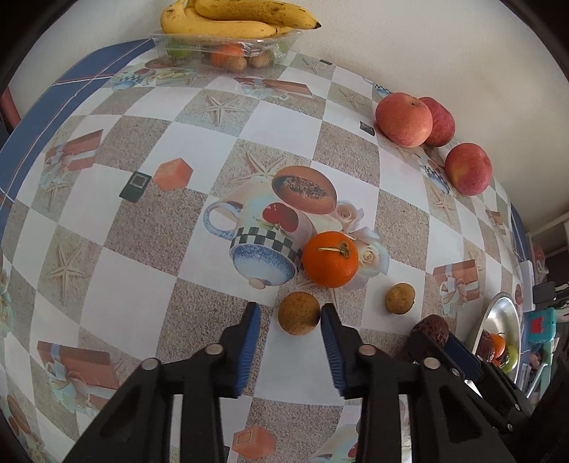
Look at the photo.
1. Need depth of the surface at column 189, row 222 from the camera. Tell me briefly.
Close to 13.7 cm.
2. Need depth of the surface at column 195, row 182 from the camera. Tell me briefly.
Close to 14.5 cm.
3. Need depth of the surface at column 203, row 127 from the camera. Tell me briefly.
Close to 15.8 cm.
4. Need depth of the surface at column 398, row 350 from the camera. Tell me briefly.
Close to 15.1 cm.
